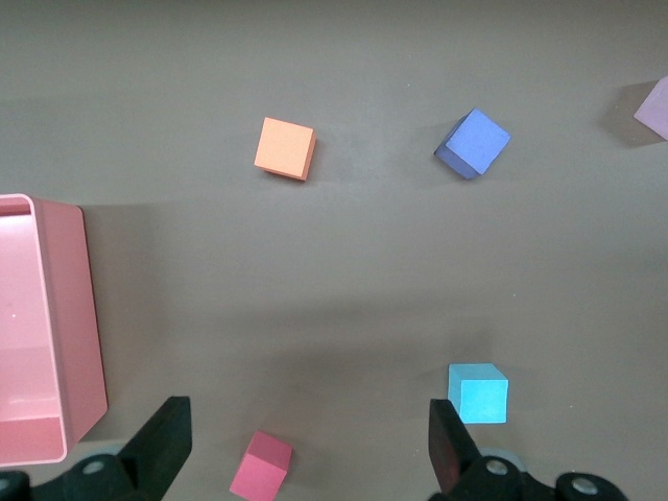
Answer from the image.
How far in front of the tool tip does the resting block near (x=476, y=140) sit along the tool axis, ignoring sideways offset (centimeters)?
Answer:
34.1
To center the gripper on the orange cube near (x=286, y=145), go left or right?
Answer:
left
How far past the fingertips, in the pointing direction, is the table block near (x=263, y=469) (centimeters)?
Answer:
34.1
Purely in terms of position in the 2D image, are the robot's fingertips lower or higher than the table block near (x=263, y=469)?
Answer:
Higher.
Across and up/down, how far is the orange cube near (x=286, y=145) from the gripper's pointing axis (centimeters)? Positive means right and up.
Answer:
-5.1, 16.5
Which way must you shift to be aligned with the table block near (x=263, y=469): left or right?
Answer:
left
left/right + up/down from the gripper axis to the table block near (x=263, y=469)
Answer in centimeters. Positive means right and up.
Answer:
-8.7, -24.9
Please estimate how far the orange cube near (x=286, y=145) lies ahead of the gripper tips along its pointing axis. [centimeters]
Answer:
33.9
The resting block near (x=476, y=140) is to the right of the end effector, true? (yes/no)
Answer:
Yes.
